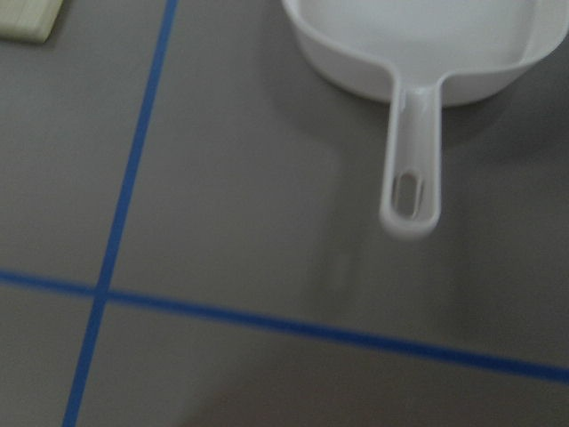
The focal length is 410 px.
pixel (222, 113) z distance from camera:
0.348 m
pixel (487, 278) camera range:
0.303 m
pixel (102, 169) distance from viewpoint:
0.343 m
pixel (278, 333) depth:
0.303 m
